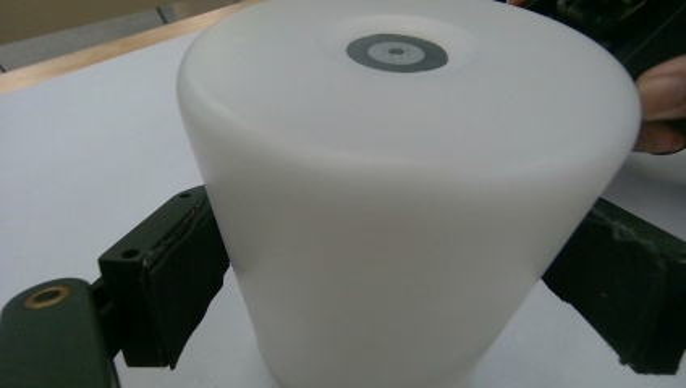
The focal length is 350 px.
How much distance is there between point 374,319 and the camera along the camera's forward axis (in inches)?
2.45

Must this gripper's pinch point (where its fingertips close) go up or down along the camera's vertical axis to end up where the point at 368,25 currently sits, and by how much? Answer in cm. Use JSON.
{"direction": "up", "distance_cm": 4.2}

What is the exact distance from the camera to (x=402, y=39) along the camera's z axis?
0.068 m

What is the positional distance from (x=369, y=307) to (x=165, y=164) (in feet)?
0.687

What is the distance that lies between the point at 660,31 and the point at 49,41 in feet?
6.306

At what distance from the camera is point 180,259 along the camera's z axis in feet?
0.239

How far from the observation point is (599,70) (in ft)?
0.194

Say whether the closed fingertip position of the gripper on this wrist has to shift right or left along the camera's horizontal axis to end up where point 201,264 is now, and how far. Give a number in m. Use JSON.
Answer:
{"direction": "left", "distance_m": 0.042}

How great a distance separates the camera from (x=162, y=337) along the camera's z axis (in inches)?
2.74

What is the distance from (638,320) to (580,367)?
0.321 feet

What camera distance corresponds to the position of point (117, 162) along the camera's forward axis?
8.95 inches

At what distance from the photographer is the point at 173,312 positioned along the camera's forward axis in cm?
7.2

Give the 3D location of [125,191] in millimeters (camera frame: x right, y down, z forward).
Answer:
(-130, -2, 209)

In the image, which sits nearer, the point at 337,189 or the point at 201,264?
the point at 337,189

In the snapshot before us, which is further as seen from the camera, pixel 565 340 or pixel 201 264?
pixel 565 340

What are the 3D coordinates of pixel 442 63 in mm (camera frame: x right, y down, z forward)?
(17, -23, 61)

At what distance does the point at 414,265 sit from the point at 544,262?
2.8cm

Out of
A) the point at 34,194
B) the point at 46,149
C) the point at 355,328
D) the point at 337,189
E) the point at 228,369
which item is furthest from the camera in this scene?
the point at 46,149

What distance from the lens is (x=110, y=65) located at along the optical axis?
32.3 cm

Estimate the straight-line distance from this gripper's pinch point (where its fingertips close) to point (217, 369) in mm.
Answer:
91

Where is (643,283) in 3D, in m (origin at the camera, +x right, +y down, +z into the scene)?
(0.058, 0.017, 0.068)

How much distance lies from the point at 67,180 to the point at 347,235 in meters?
0.237

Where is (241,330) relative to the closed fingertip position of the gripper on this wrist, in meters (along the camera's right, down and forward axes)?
(-0.054, 0.052, 0.038)

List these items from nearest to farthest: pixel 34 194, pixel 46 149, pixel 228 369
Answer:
pixel 228 369
pixel 34 194
pixel 46 149

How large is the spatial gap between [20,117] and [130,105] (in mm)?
75

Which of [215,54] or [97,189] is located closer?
[215,54]

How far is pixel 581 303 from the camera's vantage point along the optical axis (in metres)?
0.082
